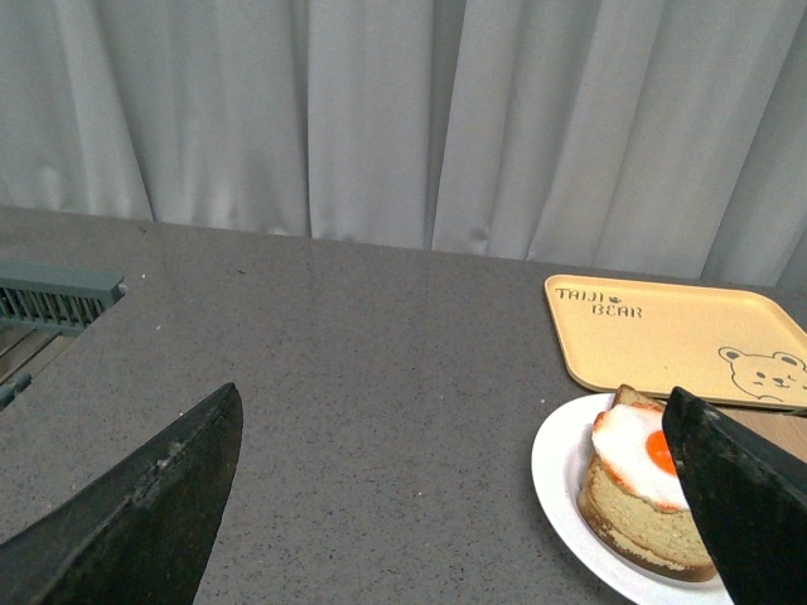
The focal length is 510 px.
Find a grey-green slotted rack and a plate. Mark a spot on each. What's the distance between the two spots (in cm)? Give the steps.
Grey-green slotted rack: at (57, 301), depth ~ 64.9 cm
Plate: at (561, 484), depth ~ 39.1 cm
Offset across the image ~ 59.2 cm
Depth offset = 64.9 - 39.1 = 25.8 cm
Total distance = sqrt(offset across the image**2 + depth offset**2) = sqrt(59.2**2 + 25.8**2) = 64.6 cm
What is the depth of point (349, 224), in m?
0.750
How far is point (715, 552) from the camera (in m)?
0.085
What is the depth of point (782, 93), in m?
0.604
